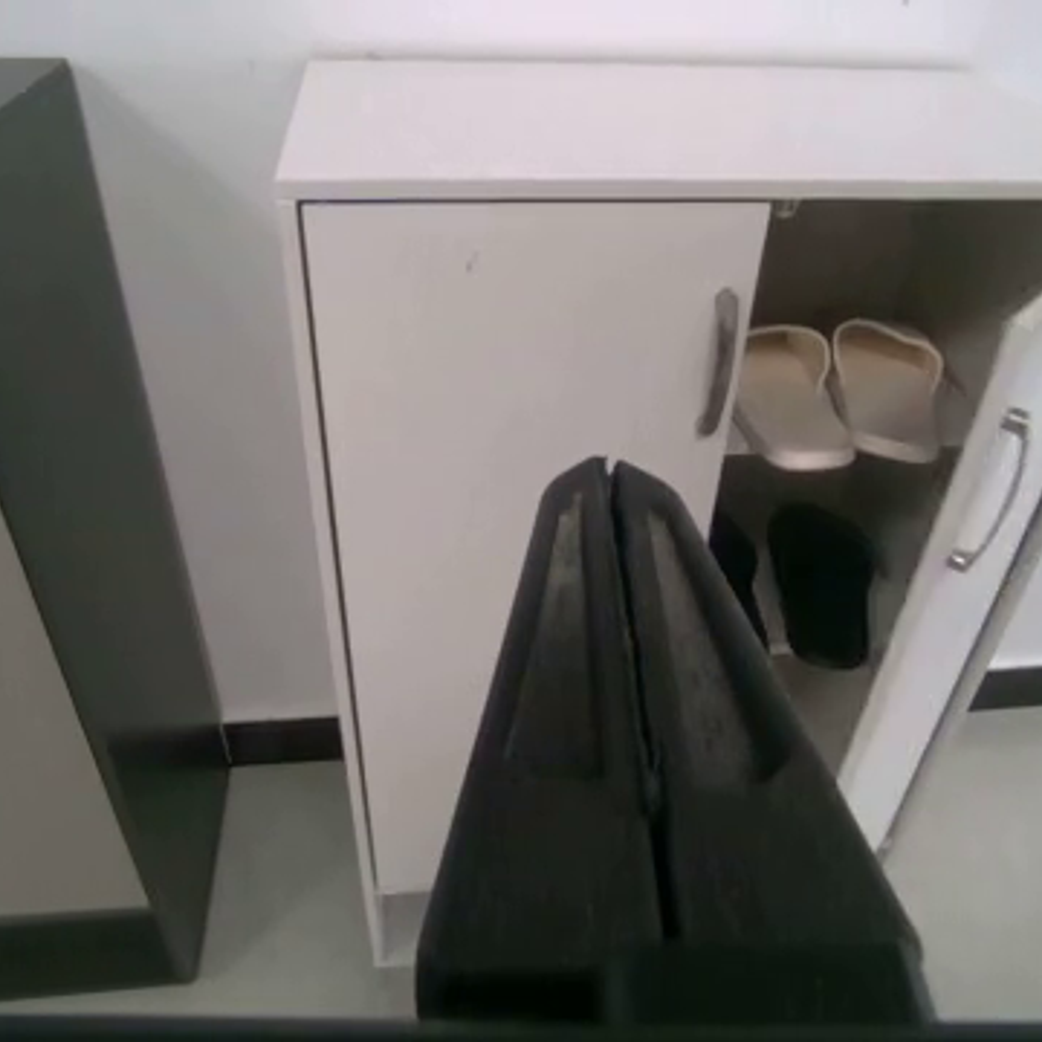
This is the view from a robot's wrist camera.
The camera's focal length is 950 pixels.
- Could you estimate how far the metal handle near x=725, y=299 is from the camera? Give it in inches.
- About 22.9 inches.
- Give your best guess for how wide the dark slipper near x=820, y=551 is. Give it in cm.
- It's about 8.3 centimeters across.
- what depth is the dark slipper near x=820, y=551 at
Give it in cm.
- I'd estimate 91.7 centimeters.
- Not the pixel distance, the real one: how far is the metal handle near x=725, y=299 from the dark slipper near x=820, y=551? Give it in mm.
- Roughly 406 millimeters.
